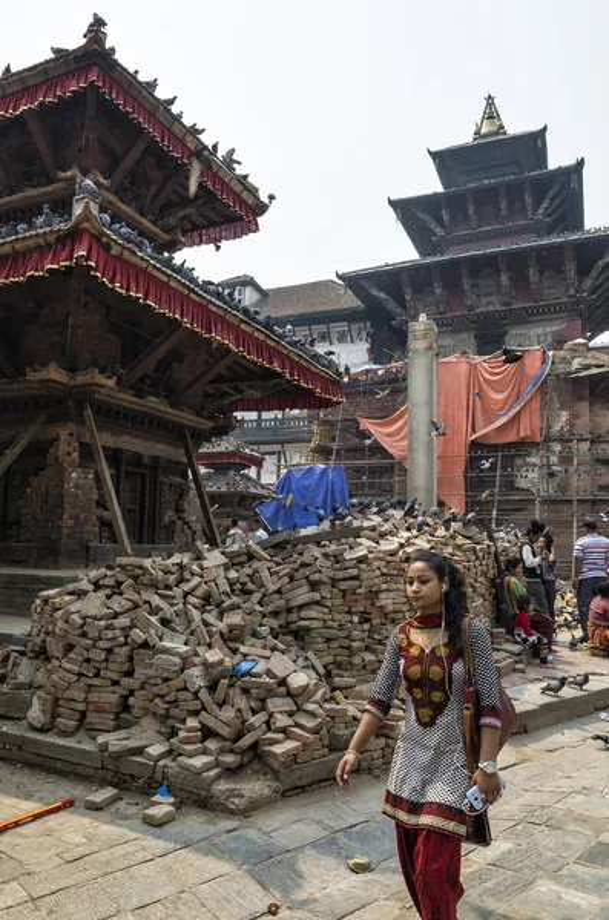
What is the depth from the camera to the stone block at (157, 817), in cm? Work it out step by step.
Opposite edges: (141, 815), (176, 815)
Real size parallel to the image plane ≈ 21.7 cm
Size in pixels = 176 − 141 = 35 px
Focal length ≈ 650 px
Distance = focal length × real size / size in pixels = 650 × 21.7 / 35 = 403.0 cm
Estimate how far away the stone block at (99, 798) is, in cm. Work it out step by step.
Opposite edges: (84, 808), (118, 791)
Real size parallel to the image plane ≈ 25.6 cm
Size in pixels = √((118 − 84)² + (808 − 791)²) = 38 px
Distance = focal length × real size / size in pixels = 650 × 25.6 / 38 = 437.9 cm
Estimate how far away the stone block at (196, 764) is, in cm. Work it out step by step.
Opposite edges: (176, 764), (216, 761)
Real size parallel to the image plane ≈ 26.9 cm
Size in pixels = √((216 − 176)² + (764 − 761)²) = 40 px
Distance = focal length × real size / size in pixels = 650 × 26.9 / 40 = 437.1 cm
